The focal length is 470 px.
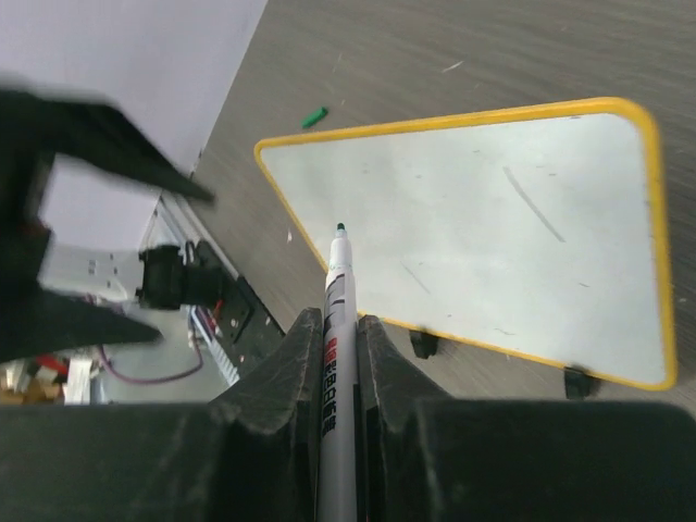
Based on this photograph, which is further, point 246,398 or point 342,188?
point 342,188

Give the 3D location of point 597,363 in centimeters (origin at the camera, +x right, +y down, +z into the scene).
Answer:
(16.8, 6.9, 31.2)

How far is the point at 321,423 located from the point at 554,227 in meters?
0.206

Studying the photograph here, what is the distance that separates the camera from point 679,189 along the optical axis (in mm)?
334

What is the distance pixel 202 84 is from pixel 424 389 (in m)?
0.883

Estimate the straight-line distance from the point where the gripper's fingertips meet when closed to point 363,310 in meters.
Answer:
0.335

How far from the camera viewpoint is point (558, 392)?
371 millimetres

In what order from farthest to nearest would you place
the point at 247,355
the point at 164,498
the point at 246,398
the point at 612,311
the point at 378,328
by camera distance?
the point at 247,355
the point at 612,311
the point at 378,328
the point at 246,398
the point at 164,498

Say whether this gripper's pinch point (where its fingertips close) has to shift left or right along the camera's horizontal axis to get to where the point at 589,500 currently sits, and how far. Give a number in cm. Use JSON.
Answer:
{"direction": "right", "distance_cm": 1.8}

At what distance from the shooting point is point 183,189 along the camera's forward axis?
0.241 metres

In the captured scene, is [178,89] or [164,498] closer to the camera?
[164,498]

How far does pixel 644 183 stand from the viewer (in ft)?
0.699

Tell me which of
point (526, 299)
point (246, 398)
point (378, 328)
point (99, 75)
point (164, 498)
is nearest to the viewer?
point (164, 498)

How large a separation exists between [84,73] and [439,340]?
0.691 metres

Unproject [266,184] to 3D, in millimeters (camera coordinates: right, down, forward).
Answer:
(-118, -112, 694)

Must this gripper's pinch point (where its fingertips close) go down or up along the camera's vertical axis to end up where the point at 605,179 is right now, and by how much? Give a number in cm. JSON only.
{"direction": "up", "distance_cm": 5.9}

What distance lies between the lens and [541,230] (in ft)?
0.873

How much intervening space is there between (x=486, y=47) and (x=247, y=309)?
44.9 cm

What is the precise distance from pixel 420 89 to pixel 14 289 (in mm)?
421

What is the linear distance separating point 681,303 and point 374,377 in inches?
12.78

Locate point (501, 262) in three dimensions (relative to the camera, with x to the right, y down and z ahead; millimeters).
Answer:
(100, 1, 304)

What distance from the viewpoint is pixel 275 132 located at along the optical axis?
69.8 centimetres

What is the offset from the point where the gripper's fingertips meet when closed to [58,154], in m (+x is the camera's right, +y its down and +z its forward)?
(-0.141, -0.072, 0.083)

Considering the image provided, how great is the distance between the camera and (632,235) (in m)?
0.234

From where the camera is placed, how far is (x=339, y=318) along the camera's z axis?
0.135m

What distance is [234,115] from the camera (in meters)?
0.790

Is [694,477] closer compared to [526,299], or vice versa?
[694,477]
